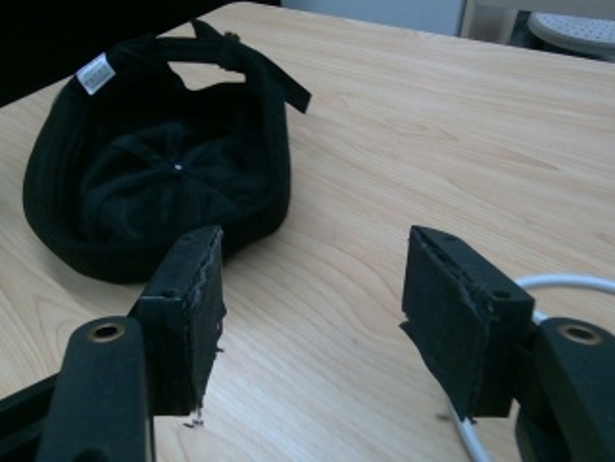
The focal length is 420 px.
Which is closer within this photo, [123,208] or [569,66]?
[123,208]

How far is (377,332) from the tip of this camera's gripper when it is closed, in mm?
115

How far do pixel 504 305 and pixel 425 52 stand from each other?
430 mm

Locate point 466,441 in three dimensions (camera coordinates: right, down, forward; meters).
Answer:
(0.064, 0.085, 0.173)

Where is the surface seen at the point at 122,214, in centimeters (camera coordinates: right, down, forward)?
(-11.3, -1.0, 24.6)

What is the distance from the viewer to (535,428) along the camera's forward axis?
69 millimetres

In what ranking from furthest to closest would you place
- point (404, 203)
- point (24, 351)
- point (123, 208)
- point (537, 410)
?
1. point (404, 203)
2. point (123, 208)
3. point (24, 351)
4. point (537, 410)

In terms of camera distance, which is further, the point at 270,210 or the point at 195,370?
the point at 270,210

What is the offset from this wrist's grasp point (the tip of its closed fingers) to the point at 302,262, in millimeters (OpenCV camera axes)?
(-4, 12, 136)

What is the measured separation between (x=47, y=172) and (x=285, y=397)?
210 mm

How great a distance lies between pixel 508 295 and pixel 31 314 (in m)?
0.25

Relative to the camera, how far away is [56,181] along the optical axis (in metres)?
0.26

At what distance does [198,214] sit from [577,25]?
178.6 centimetres

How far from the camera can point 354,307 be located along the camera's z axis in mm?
224

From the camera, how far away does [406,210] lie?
0.904ft

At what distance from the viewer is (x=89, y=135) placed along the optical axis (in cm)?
30.1

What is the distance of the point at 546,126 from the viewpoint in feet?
1.10

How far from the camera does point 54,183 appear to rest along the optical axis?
0.857 ft

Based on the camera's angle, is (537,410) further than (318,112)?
No

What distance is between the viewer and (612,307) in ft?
0.72

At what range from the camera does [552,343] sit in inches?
2.60

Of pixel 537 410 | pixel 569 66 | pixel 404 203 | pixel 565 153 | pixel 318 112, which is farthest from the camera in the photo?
pixel 569 66

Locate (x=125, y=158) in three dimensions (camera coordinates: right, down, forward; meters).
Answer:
(-0.129, -0.051, 0.288)

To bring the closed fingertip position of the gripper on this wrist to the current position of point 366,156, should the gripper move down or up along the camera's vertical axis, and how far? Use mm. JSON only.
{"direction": "up", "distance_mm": 62}

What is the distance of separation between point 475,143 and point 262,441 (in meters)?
0.26

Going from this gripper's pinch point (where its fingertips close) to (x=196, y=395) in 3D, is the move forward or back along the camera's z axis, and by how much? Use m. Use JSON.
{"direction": "back", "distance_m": 0.038}

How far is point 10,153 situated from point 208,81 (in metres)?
0.20
